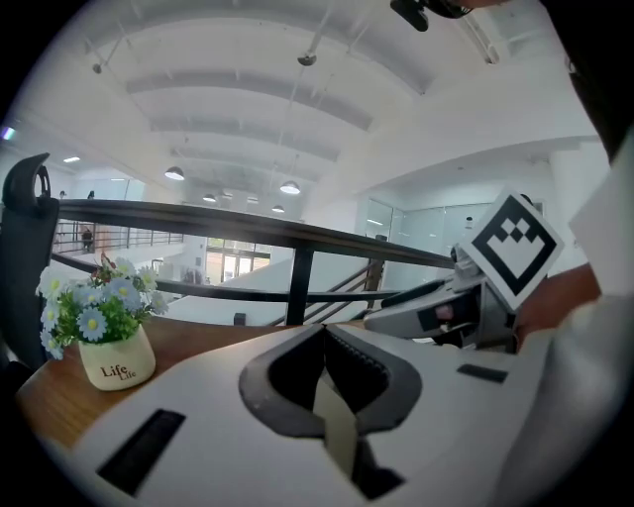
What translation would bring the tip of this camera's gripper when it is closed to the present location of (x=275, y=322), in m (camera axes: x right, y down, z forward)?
(-0.627, 0.920, 1.824)

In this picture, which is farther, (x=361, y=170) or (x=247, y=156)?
(x=247, y=156)

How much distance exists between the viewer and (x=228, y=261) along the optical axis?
701.7 cm

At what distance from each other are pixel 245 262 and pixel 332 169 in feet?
19.89

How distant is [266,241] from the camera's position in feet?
1.34

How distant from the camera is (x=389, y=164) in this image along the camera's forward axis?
2262 mm

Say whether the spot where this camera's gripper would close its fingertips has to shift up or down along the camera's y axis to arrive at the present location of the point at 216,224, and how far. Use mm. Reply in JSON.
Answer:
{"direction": "up", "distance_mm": 128}

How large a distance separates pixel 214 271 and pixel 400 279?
27.296ft

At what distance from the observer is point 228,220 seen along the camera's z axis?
0.36m

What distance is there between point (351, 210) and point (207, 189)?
5928 mm

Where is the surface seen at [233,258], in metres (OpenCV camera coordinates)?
(-4.468, 0.326, 7.071)

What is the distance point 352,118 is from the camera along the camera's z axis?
8.676ft

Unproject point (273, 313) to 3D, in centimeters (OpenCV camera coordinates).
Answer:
(-64.3, 84.5, 194.6)

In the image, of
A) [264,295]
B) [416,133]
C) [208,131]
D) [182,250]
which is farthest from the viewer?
[182,250]

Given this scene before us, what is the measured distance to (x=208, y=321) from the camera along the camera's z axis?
163.7 centimetres

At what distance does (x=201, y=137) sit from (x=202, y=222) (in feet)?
17.52

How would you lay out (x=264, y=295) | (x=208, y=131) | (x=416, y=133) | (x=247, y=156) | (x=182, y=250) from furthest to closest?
(x=182, y=250) → (x=247, y=156) → (x=208, y=131) → (x=416, y=133) → (x=264, y=295)

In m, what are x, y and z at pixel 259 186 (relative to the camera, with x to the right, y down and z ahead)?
(-2.547, -2.750, 5.691)

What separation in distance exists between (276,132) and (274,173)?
6.382 feet

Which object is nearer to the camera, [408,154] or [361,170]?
[408,154]

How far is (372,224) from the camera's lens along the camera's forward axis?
13.488 feet

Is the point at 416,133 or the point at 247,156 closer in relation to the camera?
the point at 416,133

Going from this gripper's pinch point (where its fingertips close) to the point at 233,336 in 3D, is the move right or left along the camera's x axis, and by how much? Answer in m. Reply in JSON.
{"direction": "left", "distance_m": 0.213}

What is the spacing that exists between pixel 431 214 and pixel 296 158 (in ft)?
14.35

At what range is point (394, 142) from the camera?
2133 millimetres

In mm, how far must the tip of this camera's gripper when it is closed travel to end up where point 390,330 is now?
77

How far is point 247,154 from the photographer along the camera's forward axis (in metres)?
4.24
